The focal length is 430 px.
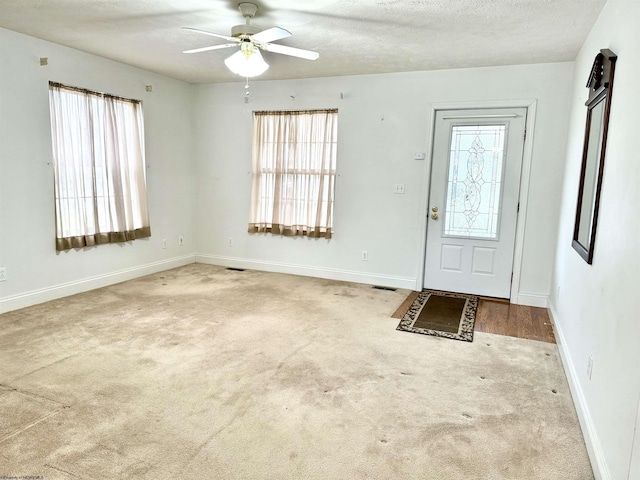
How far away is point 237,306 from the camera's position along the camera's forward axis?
170 inches

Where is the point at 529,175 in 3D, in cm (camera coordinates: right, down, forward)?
(222, -68, 451)

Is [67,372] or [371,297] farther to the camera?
[371,297]

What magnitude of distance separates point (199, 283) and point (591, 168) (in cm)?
414

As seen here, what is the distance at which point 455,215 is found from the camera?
16.1 feet

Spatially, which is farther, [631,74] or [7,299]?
[7,299]

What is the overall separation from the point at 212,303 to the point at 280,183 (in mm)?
1947

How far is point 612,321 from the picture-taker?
6.44 ft

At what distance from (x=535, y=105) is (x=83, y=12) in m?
4.24

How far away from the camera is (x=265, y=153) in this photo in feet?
18.7

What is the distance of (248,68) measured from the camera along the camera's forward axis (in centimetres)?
337

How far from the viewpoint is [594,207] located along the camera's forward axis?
2525 mm

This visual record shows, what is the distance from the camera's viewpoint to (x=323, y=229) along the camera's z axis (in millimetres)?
5480

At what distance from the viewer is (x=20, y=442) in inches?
81.6

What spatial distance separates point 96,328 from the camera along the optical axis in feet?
11.8

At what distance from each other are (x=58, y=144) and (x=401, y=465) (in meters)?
4.23

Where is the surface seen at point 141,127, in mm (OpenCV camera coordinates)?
(-2174, -1370, 5191)

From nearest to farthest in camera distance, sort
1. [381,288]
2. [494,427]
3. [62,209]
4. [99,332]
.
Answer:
[494,427], [99,332], [62,209], [381,288]

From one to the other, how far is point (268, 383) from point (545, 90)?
3964 mm

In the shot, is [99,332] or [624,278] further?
[99,332]

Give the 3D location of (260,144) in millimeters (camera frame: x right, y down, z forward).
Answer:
(-797, -1279, 5707)

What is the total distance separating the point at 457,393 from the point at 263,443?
1274 millimetres

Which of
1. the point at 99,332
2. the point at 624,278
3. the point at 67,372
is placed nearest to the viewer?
the point at 624,278
